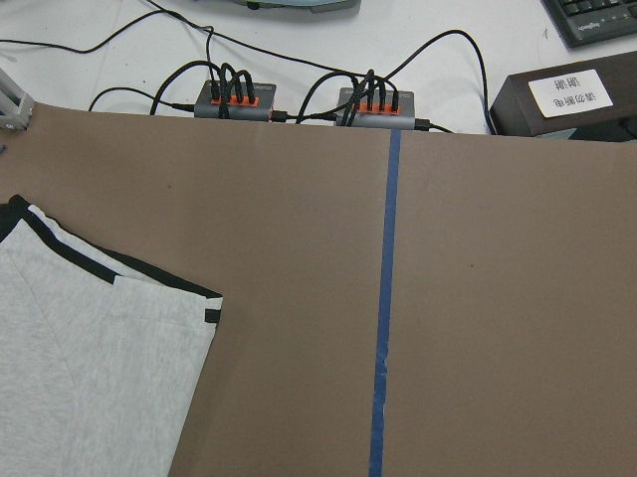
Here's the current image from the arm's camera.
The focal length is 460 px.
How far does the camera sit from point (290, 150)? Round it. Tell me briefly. It's roughly 46 cm from the lens.
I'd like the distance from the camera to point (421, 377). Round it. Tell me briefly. Maybe 38 cm.
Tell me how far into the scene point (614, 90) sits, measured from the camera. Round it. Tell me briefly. Roughly 51 cm.
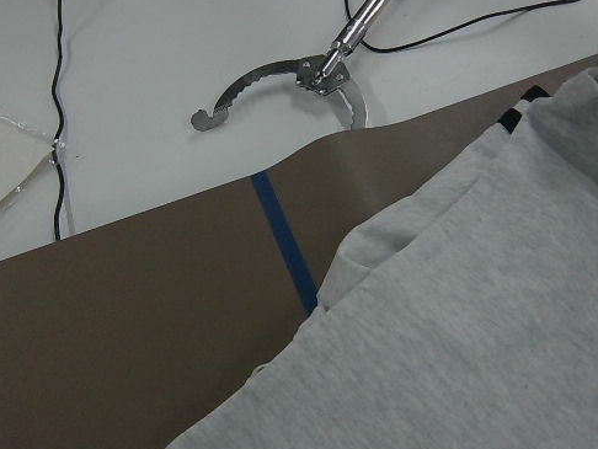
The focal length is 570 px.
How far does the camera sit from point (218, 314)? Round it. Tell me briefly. It's roughly 31 cm from the lens.
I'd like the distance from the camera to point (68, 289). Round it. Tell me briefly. Maybe 32 cm.
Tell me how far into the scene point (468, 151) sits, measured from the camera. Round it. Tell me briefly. Roughly 33 cm.
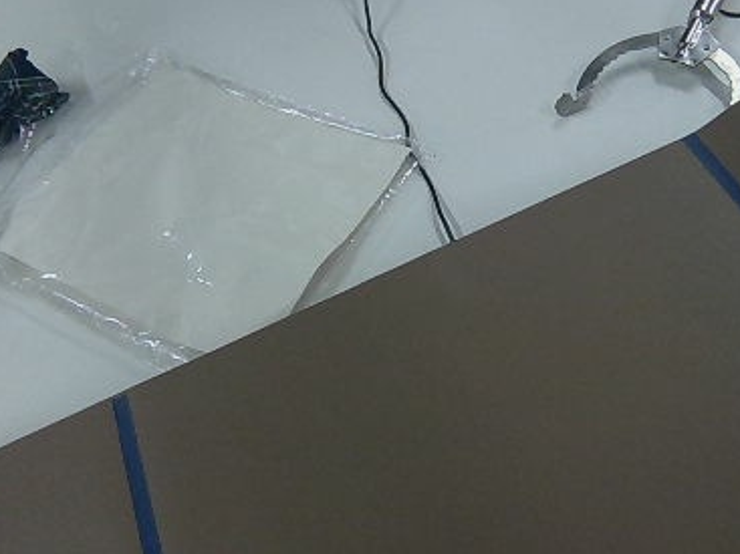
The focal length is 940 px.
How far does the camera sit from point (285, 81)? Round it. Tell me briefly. It's roughly 88 cm from the lens.
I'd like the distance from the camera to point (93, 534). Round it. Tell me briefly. Maybe 55 cm.
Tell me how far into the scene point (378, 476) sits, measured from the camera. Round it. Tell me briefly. Roughly 53 cm.
